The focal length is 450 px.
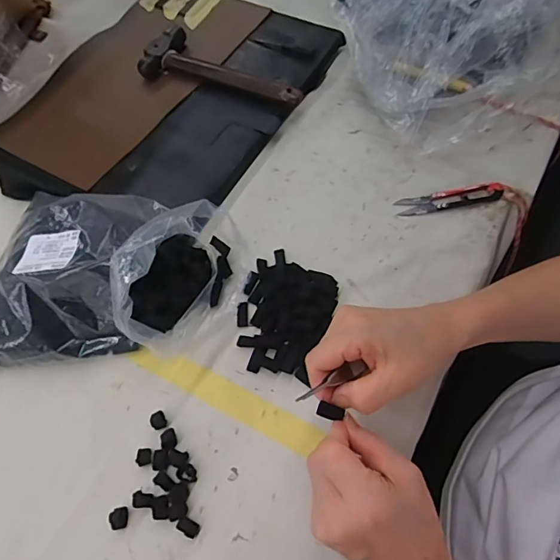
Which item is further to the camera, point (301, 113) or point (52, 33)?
point (52, 33)

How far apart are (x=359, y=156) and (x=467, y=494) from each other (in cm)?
35.2

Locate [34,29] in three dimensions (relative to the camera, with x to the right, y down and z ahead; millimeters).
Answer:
(-336, -343, 614)

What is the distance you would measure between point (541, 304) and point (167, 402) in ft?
0.988

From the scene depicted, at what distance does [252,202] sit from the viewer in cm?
46.3

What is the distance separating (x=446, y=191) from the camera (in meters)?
0.457

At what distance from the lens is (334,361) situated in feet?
0.959

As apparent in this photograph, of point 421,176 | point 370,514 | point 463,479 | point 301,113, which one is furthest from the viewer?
point 301,113

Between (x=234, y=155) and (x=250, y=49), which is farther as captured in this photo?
(x=250, y=49)

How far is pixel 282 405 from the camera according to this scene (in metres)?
0.365

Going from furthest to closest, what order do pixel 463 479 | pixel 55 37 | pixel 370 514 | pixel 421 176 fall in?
pixel 55 37
pixel 421 176
pixel 463 479
pixel 370 514

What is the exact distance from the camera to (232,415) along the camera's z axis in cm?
36.4

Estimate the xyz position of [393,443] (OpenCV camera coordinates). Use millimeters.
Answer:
(86, 125, 341)

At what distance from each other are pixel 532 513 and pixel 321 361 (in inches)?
8.14

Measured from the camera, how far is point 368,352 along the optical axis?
0.940 feet

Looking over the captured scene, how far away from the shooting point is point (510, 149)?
494 mm

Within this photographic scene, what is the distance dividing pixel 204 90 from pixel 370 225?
25.2cm

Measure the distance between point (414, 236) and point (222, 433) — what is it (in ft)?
0.835

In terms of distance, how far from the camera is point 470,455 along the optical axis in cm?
43.1

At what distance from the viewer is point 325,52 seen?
0.544 meters

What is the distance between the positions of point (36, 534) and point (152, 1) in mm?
633

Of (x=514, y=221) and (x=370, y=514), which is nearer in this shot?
(x=370, y=514)

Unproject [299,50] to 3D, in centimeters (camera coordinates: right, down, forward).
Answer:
(2.3, -28.0, 54.7)
